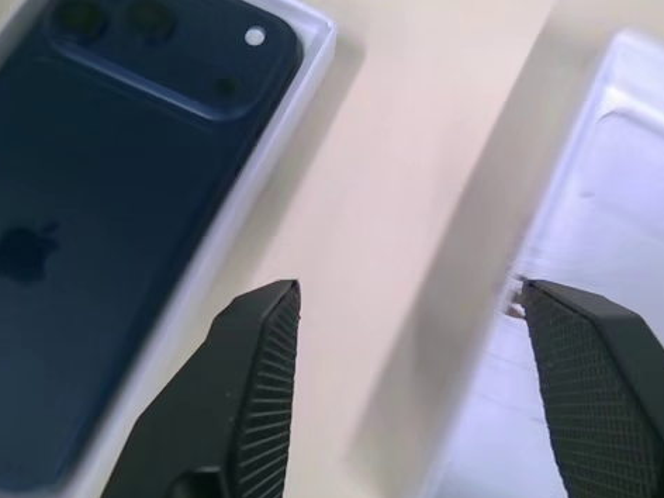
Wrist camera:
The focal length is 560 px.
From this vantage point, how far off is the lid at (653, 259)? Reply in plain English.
The lid at (653, 259) appears at a camera distance of 18.0 cm.
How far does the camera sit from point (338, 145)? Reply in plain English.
The depth of point (338, 145) is 18.2 cm.
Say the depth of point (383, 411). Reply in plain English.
The range from the camera to point (383, 411) is 16.1 cm.
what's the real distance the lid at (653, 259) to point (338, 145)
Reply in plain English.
The segment joining the lid at (653, 259) and point (338, 145) has a length of 11.2 cm.
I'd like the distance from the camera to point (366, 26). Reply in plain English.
Point (366, 26) has a depth from the camera of 19.3 cm.
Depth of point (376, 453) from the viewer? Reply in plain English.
The range from the camera to point (376, 453) is 15.7 cm.
